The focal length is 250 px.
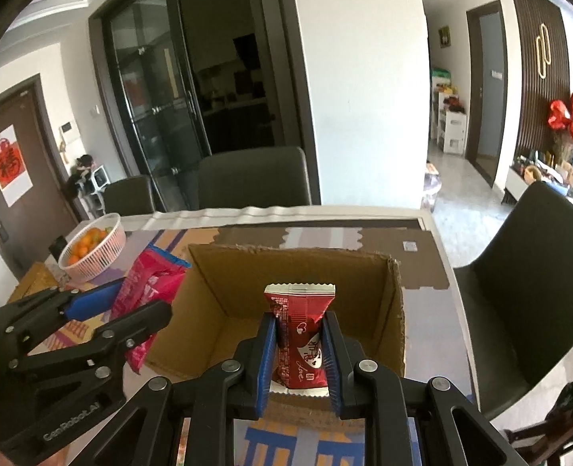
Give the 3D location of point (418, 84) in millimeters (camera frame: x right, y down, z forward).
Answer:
(613, -727, 890)

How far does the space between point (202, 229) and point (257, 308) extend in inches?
13.60

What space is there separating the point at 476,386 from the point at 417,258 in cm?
25.3

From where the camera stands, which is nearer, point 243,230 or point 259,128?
point 243,230

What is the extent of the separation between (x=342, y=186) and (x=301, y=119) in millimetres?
439

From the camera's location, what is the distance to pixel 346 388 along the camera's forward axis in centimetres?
6.3

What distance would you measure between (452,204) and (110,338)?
2.281 metres

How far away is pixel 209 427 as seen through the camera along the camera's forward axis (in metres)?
0.045

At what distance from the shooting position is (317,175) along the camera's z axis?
1334 millimetres

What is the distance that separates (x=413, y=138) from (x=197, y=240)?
111.0 cm

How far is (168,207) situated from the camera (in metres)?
1.990

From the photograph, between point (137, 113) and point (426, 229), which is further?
point (137, 113)

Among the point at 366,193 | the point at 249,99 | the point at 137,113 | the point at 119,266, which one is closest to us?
the point at 119,266

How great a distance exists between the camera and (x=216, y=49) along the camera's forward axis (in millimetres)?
2672

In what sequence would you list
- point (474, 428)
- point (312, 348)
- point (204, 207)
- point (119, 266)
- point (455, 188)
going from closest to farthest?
point (474, 428) → point (312, 348) → point (119, 266) → point (204, 207) → point (455, 188)

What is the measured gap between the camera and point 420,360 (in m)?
0.253

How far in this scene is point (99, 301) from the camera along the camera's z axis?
4.94 inches

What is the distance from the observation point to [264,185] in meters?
0.711

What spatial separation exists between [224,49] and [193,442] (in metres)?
3.825

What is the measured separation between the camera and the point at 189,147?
5.203 ft

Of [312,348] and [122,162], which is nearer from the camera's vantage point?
[312,348]

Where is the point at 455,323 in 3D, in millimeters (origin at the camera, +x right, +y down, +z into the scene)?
(246, 128, 279)

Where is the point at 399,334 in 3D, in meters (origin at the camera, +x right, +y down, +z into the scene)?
(0.083, 0.073, 0.155)
